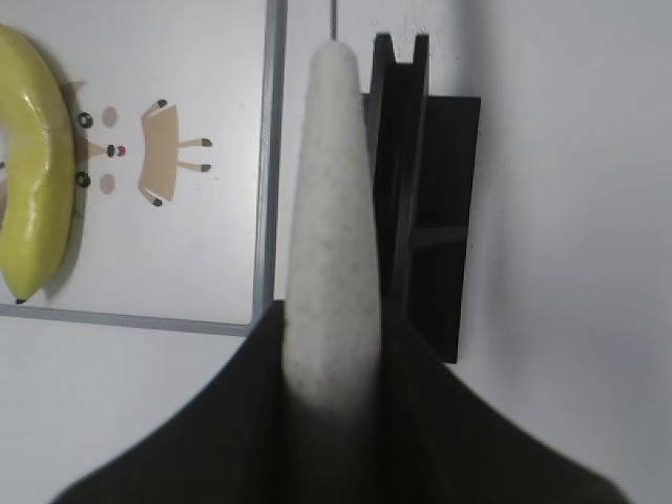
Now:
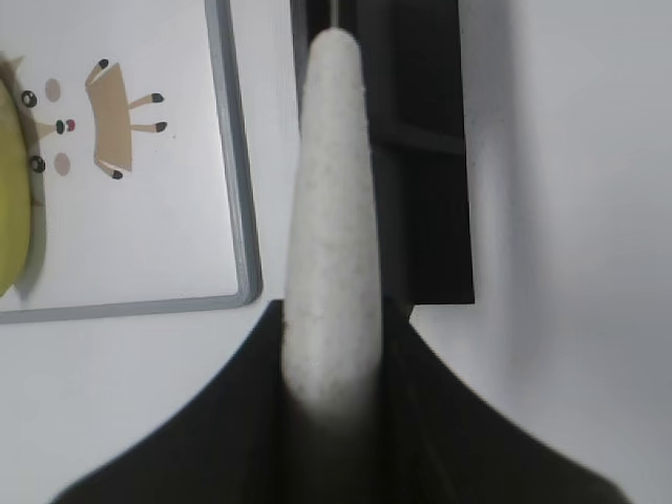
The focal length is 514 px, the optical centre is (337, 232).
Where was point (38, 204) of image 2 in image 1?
[78, 215]
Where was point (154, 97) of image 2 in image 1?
[204, 141]
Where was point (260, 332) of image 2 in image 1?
on the gripper
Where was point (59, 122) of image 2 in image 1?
[111, 146]
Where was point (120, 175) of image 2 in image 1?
[160, 203]
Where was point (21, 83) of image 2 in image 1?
[80, 104]
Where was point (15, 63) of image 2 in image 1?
[77, 85]
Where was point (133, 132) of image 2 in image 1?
[179, 168]
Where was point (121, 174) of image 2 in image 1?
[161, 203]
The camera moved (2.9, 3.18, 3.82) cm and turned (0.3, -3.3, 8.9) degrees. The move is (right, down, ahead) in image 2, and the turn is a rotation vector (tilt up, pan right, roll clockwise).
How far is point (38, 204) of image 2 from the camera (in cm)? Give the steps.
Match in image 1: (78, 215)
Lens distortion: small
Without the rotation = (78, 215) rotated by (-0.3, 3.3, -8.9) degrees = (115, 255)
Shift in x = 115 - 38 = 77 px
Pixels from centre = 115 - 337 = -222 px
Depth = (focal length · move right - pixels from centre · move ahead) / shift = (514 · 2.9 - (-222) · 3.82) / 77 = (1490.6 - (-848.04)) / 77 = 2338.64 / 77 = 30.4 cm
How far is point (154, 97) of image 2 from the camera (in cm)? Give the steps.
Match in image 1: (204, 141)
Lens distortion: small
Without the rotation = (204, 141) rotated by (-0.3, 3.3, -8.9) degrees = (223, 164)
Shift in x = 223 - 154 = 69 px
Pixels from centre = 223 - 337 = -114 px
Depth = (focal length · move right - pixels from centre · move ahead) / shift = (514 · 2.9 - (-114) · 3.82) / 69 = (1490.6 - (-435.48)) / 69 = 1926.08 / 69 = 27.9 cm
